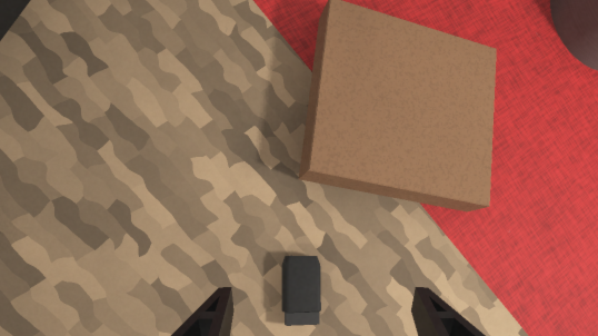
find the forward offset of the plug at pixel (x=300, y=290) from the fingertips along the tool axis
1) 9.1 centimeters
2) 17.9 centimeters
1) 9.1 centimeters
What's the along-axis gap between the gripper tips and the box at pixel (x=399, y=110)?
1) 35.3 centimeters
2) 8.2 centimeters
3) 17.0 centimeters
3) 17.0 centimeters
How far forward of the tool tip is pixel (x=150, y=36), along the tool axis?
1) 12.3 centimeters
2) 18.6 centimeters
2) 18.6 centimeters
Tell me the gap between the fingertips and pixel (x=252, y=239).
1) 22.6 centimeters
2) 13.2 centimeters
2) 13.2 centimeters
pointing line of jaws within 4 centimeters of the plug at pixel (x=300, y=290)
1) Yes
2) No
2) No
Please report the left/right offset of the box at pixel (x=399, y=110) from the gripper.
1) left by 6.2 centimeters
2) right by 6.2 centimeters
2) right by 6.2 centimeters
